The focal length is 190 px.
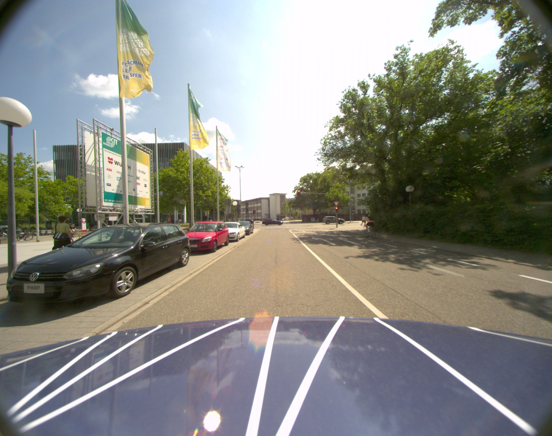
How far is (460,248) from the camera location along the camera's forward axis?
31.5 ft

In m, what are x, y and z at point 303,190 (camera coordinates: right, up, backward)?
(8.79, 9.85, -64.42)

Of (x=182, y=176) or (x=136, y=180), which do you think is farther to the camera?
(x=182, y=176)

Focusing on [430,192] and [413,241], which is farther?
[430,192]

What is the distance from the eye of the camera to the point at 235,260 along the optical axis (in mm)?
8129

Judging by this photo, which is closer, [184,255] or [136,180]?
[184,255]

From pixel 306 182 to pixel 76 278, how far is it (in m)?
62.2

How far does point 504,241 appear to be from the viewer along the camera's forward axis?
8261 mm

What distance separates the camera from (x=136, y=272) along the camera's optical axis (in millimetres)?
4284

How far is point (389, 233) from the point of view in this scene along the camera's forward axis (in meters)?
17.0

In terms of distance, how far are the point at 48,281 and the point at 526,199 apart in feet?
51.3

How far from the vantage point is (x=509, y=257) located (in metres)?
7.36

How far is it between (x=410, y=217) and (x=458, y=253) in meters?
6.27

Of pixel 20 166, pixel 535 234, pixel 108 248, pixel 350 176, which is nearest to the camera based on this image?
pixel 108 248

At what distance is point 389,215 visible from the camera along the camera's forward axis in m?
16.4

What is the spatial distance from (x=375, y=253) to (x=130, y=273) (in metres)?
9.04

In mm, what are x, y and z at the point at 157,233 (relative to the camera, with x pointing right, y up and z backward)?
(-3352, -382, -5414)

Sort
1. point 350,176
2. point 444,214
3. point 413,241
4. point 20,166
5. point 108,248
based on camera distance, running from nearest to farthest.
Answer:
point 108,248 < point 444,214 < point 413,241 < point 350,176 < point 20,166

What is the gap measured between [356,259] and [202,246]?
658 cm

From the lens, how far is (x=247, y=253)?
9.94m

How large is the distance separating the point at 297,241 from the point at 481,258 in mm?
8894

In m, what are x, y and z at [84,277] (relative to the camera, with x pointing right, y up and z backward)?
(-3.43, -1.01, -3.46)

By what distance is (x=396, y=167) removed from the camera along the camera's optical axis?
1840 centimetres
